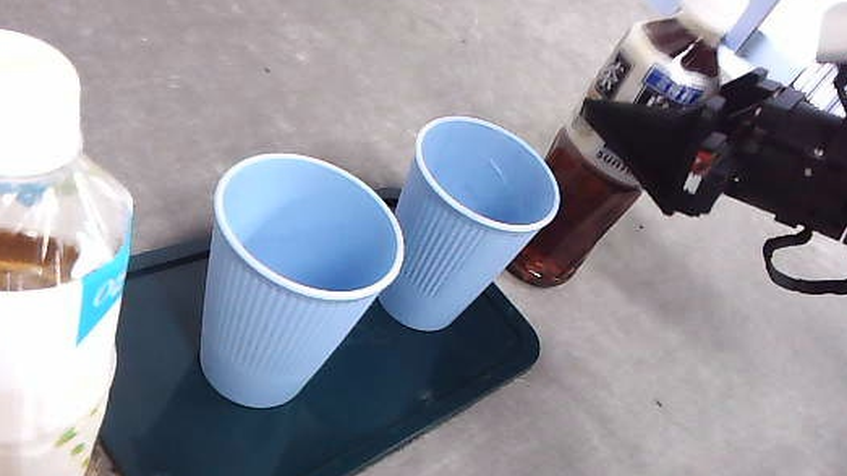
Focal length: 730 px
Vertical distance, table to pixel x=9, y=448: 10 cm.
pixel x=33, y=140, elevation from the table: 20 cm.
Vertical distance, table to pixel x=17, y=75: 21 cm.
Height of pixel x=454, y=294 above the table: 4 cm.
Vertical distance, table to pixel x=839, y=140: 20 cm.
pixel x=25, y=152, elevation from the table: 20 cm.
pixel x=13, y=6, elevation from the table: 0 cm.
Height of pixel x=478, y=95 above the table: 0 cm.
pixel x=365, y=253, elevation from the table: 9 cm.
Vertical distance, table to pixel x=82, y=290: 17 cm.
